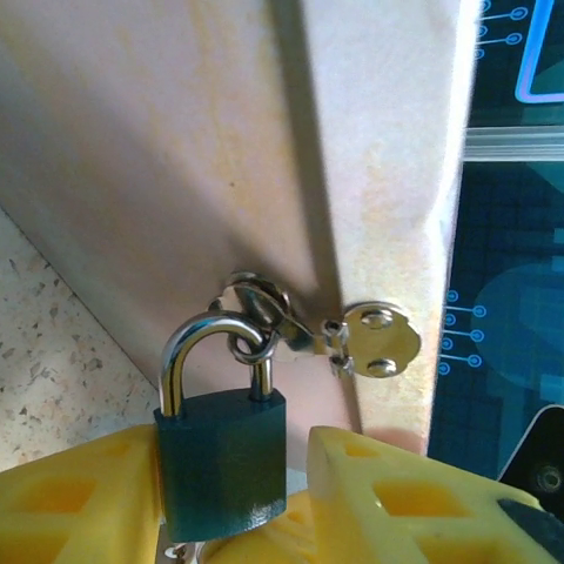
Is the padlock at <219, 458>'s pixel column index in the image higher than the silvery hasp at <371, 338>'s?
no
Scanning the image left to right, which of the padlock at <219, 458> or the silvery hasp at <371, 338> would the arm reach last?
the silvery hasp
